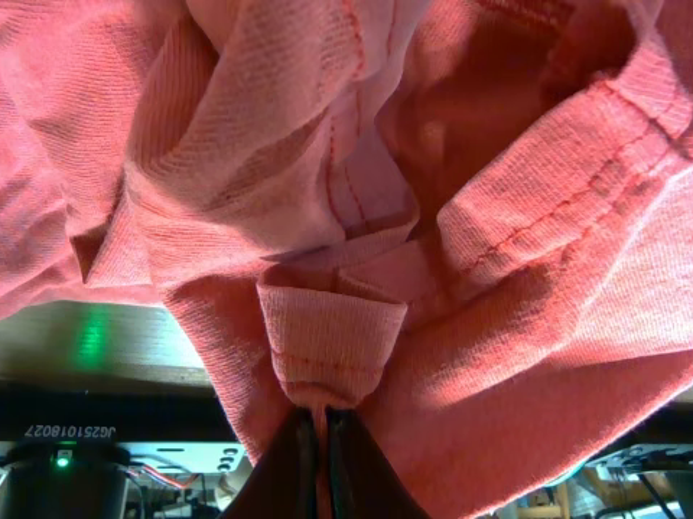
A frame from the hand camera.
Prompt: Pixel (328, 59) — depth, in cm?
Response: 7.8

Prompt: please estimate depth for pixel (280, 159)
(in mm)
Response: 89

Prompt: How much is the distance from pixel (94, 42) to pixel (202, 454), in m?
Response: 0.242

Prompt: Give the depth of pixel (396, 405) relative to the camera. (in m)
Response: 0.125

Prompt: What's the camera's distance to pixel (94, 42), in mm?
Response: 94

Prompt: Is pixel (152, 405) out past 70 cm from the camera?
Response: No.

